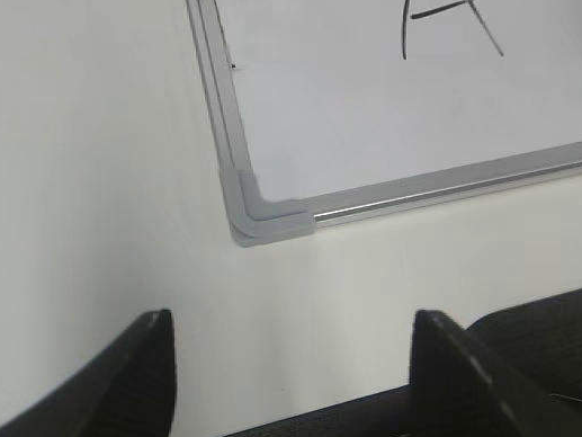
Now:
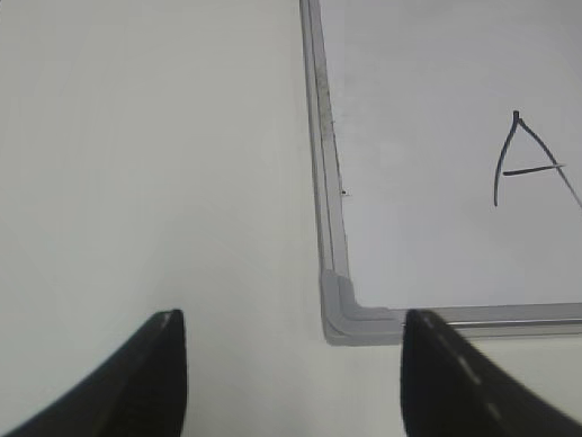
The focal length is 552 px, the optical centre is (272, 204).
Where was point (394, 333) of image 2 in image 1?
[307, 227]
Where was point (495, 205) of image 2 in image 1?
[404, 58]
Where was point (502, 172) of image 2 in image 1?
[410, 16]
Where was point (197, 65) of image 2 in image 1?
out of view
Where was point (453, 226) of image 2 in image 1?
[360, 91]
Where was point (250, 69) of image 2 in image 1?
out of view
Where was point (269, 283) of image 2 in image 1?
[162, 190]
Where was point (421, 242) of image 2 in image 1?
[327, 116]
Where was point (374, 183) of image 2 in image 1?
[267, 49]
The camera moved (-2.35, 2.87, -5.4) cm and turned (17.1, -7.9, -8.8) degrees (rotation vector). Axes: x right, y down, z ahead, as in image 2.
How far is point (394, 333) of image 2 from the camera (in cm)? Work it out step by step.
Match in image 1: (307, 227)
Lens distortion: small
Corrected for the turn = (307, 227) rotated by (-17.1, 7.9, 8.8) degrees = (372, 413)
Shift in y = 413 - 333 = 80 px
Pixels from centre = 413 - 204 = 209 px
Depth = (focal length * move down - pixels from centre * move ahead) / shift = (552 * 2.87 - 209 * (-5.4)) / 80 = (1584.24 - (-1128.6)) / 80 = 2712.84 / 80 = 33.9 cm
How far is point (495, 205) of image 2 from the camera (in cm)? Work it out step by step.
Match in image 1: (404, 58)
Lens distortion: small
Corrected for the turn = (404, 58) rotated by (-17.1, 7.9, 8.8) degrees = (492, 251)
Shift in y = 251 - 205 = 46 px
Pixels from centre = 251 - 204 = 47 px
Depth = (focal length * move down - pixels from centre * move ahead) / shift = (552 * 2.87 - 47 * (-5.4)) / 46 = (1584.24 - (-253.8)) / 46 = 1838.04 / 46 = 40.0 cm
